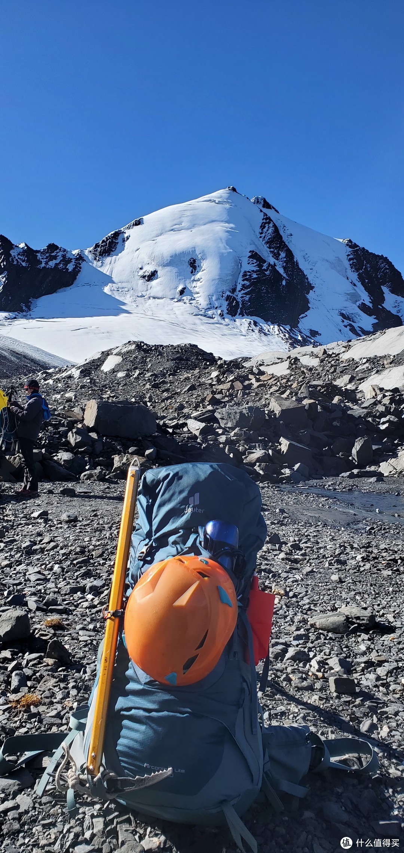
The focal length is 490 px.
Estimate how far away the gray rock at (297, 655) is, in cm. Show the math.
Opposite edges: (284, 657), (309, 658)
Actual size: about 18.9 cm
Size in pixels = sqrt((309 - 284)^2 + (658 - 657)^2) = 25 px
Depth = focal length * actual size / size in pixels = 490 * 18.9 / 25 = 370.4 cm
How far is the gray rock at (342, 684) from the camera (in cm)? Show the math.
Opposite edges: (329, 685), (355, 685)
Actual size: about 18.0 cm
Size in pixels = 355 - 329 = 26 px
Depth = focal length * actual size / size in pixels = 490 * 18.0 / 26 = 339.2 cm
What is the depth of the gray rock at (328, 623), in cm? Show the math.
Opposite edges: (309, 620), (348, 628)
Actual size: about 33.9 cm
Size in pixels = sqrt((348 - 309)^2 + (628 - 620)^2) = 40 px
Depth = focal length * actual size / size in pixels = 490 * 33.9 / 40 = 415.3 cm
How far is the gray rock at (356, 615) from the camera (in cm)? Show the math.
Opposite edges: (337, 611), (375, 618)
Actual size: about 33.1 cm
Size in pixels = sqrt((375 - 337)^2 + (618 - 611)^2) = 39 px
Depth = focal length * actual size / size in pixels = 490 * 33.1 / 39 = 415.9 cm
